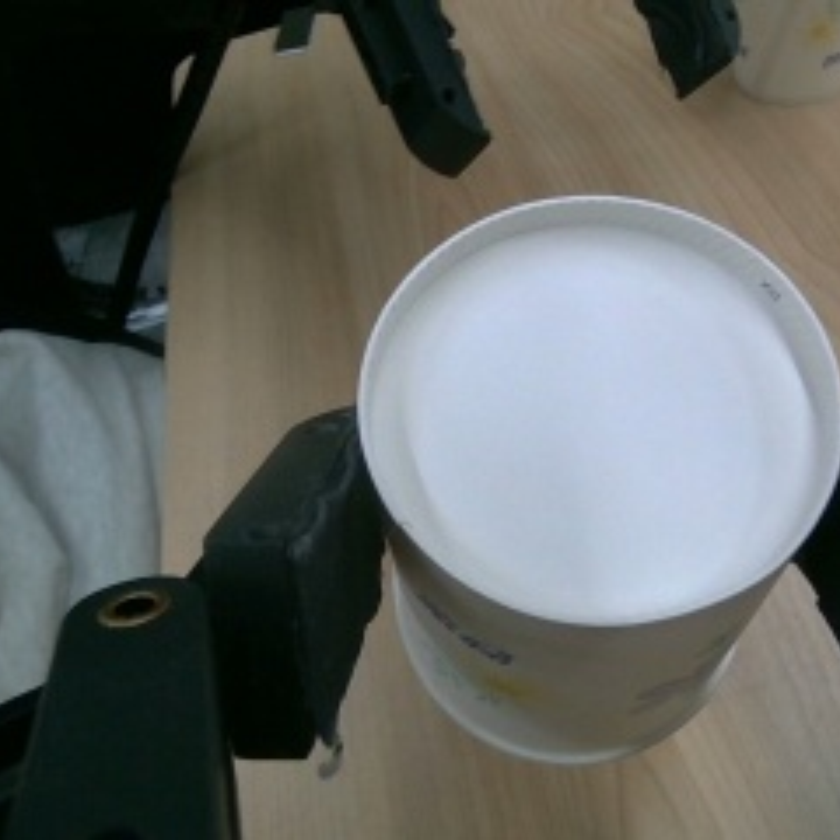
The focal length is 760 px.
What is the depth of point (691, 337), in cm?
9.3
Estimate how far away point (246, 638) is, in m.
0.069
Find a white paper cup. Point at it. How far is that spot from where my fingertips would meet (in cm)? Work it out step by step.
Where the fingertips would meet: at (587, 464), depth ≈ 11.2 cm
White paper cup: at (603, 414), depth ≈ 8.8 cm
Forward = object depth - fingertip depth = 8.8 - 11.2 = -2.4 cm
Right of the fingertips ≈ 0.0 cm
Down from the fingertips ≈ -0.7 cm
Straight-line distance = √(forward² + right² + down²) = √((-2.4)² + 0.0² + (-0.7)²) = 2.5 cm
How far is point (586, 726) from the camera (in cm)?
9.7
